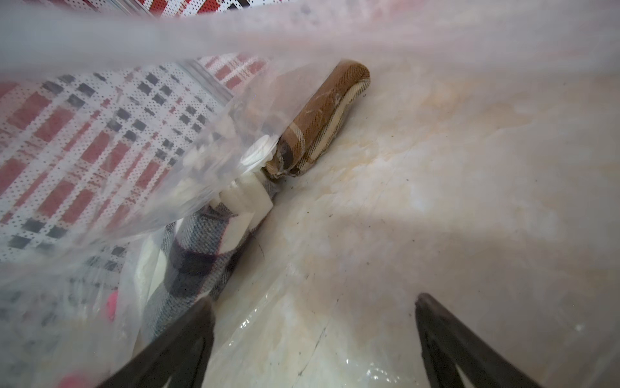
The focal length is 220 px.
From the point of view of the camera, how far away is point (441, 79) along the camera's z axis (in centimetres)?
21.6

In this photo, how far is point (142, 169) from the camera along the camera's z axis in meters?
0.54

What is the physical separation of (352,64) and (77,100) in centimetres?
57.9

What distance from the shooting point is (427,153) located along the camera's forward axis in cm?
18.4

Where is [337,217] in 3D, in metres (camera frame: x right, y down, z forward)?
(0.026, 0.023, 0.208)

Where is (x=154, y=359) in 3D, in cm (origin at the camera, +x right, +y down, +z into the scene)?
(-4.6, 4.6, 6.3)

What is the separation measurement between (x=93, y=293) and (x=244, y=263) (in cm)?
46.9

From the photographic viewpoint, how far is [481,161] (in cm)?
15.5

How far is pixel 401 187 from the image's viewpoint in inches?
7.18

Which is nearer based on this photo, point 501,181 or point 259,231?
point 501,181

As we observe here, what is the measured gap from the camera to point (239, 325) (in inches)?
8.47

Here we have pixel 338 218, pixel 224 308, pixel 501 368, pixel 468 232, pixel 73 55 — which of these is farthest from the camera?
pixel 73 55

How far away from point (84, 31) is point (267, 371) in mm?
699

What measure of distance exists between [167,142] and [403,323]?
653 millimetres

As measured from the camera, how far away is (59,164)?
437 millimetres

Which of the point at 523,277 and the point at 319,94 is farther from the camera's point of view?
the point at 319,94

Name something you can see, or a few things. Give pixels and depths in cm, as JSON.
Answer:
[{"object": "rolled brown plaid scarf", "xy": [325, 114], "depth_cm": 24.4}, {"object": "grey checked scarf", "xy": [198, 248], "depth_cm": 20.4}]

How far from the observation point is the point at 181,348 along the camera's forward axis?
74 mm
